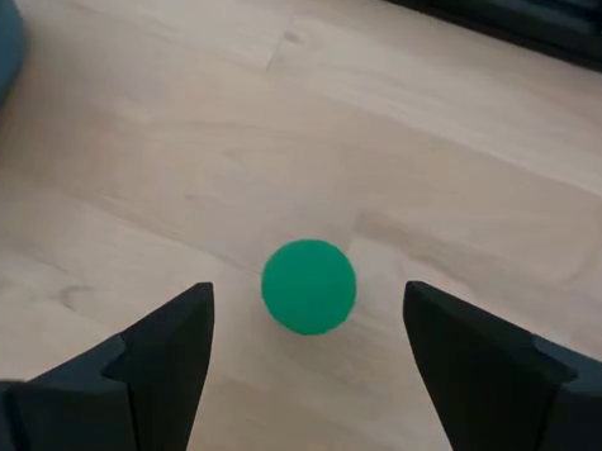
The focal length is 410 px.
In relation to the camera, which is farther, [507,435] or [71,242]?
[71,242]

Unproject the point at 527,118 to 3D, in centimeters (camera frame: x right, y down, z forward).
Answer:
(10.7, -5.1, 20.3)

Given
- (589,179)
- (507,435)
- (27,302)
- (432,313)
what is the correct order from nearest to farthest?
(507,435) → (432,313) → (27,302) → (589,179)

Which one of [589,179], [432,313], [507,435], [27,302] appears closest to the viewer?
[507,435]

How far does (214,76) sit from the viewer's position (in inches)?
7.84

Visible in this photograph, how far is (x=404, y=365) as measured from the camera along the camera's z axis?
177 millimetres

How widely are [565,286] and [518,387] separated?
146 millimetres

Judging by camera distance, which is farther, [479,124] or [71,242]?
[479,124]

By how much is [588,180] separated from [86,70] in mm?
245

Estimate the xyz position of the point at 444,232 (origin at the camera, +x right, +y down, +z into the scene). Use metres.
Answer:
(0.064, 0.003, 0.190)

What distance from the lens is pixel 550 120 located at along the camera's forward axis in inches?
7.99

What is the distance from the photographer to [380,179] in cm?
19.3

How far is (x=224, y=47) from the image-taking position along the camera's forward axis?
20.2cm

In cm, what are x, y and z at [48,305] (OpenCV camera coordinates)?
(-11.3, 3.6, 17.3)

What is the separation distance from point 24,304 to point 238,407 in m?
0.11

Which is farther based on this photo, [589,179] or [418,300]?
[589,179]

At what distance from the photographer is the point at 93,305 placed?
0.17 m

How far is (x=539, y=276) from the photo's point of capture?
0.19m

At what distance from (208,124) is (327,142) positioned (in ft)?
0.19

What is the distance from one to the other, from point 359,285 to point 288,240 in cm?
3.7

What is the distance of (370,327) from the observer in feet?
0.59

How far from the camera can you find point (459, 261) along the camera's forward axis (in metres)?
0.19

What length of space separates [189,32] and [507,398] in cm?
20.5
